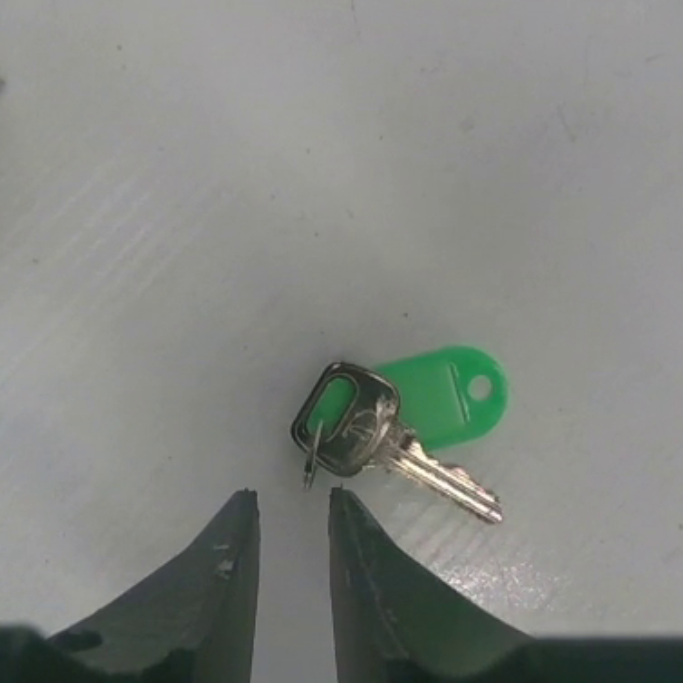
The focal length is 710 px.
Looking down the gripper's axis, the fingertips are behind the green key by 1 inch.
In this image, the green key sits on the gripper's right.
